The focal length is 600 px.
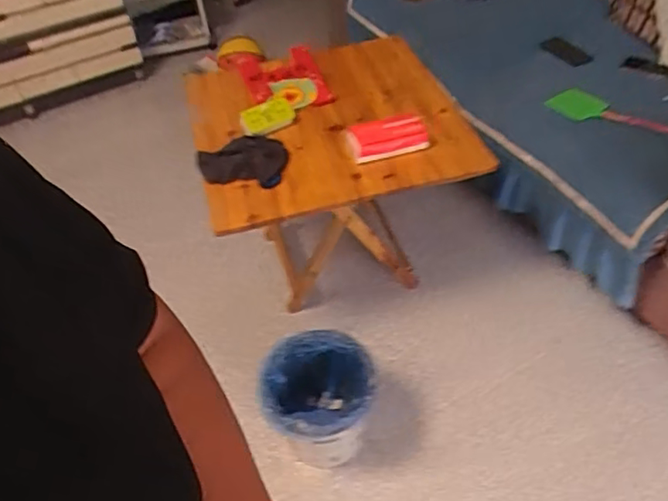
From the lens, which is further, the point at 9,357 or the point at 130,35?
the point at 130,35

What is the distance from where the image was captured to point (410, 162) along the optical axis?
1.401 m

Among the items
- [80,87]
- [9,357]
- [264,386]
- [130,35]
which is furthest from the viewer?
[80,87]

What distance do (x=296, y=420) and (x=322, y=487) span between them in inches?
10.89

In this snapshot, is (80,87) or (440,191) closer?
(440,191)

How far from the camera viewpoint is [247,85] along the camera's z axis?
1.535 metres

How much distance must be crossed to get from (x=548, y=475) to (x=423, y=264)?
0.799 m

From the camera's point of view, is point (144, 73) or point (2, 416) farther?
point (144, 73)

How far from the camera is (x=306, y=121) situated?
4.921ft

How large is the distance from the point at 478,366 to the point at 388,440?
31.5 cm

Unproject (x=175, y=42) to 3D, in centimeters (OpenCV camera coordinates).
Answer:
(-68.5, -90.2, 257.9)

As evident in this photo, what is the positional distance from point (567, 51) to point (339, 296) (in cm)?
101.1

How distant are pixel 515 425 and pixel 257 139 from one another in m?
0.942

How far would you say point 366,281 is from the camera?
5.905 ft

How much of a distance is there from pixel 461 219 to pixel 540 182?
0.327 meters

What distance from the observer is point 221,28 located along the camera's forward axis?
267.4 cm

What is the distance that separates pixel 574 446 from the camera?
1440 mm

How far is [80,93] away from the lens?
8.578ft

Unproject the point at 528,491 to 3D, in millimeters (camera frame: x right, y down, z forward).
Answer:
(446, 552, 1366)

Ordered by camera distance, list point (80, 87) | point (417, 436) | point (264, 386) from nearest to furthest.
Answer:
point (264, 386) < point (417, 436) < point (80, 87)

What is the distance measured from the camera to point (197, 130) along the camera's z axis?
1511mm

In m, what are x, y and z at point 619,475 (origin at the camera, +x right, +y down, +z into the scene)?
(0.664, 0.524, 1.385)

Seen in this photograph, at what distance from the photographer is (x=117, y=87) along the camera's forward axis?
2629mm
